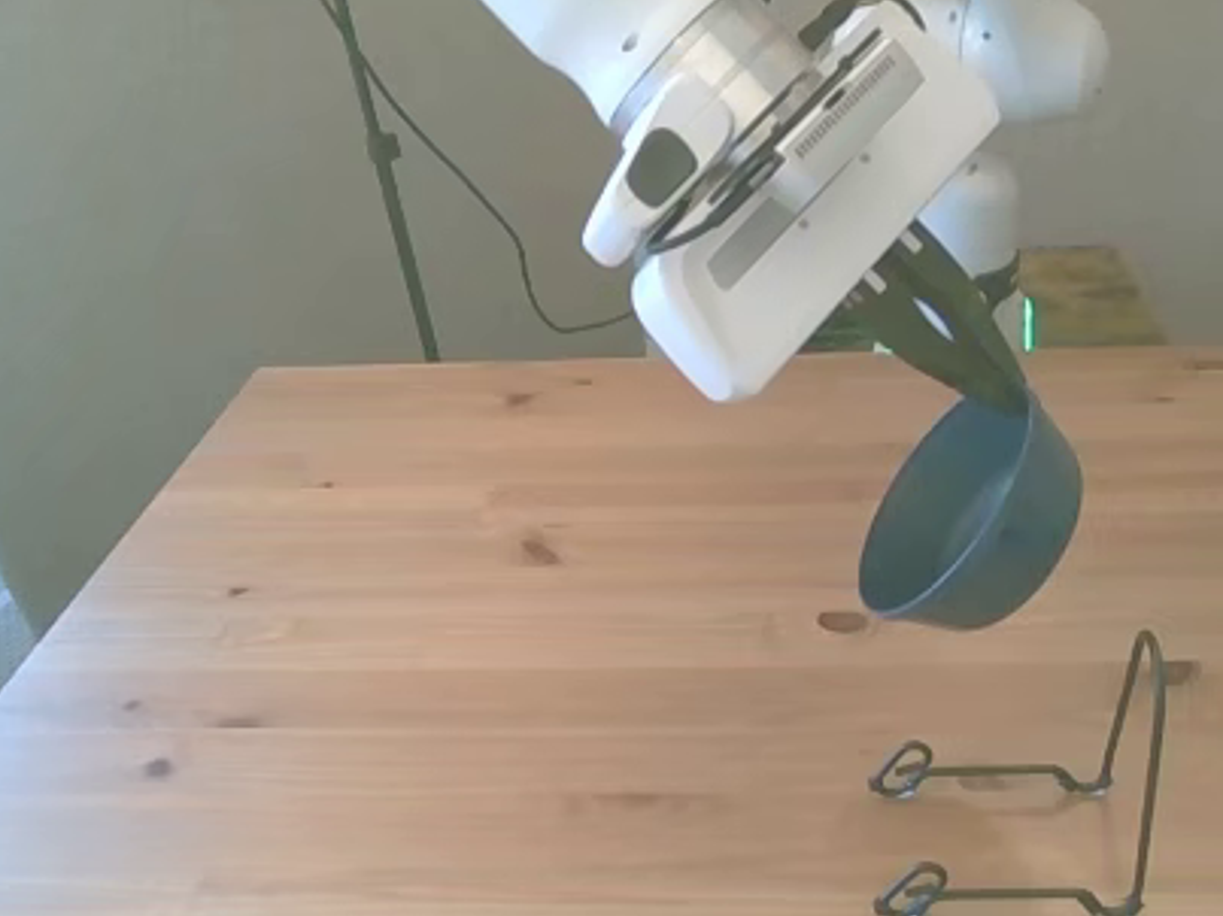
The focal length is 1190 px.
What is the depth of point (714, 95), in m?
0.488
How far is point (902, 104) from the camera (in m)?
0.543
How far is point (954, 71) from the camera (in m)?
0.554
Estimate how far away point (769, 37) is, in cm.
49.8
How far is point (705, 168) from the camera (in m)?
0.489
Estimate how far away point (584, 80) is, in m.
0.509
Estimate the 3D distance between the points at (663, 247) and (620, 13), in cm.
9.6
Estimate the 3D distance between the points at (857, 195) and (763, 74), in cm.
7.0
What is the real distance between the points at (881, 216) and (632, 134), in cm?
11.5
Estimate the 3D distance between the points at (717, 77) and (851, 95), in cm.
7.4
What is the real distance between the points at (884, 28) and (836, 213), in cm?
9.4
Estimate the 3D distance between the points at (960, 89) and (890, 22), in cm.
4.4
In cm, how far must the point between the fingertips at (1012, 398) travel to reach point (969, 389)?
2.1
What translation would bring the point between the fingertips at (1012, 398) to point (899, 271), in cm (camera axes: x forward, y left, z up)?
-2.4, 5.6, 5.7
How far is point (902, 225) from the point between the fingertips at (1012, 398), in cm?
9.7
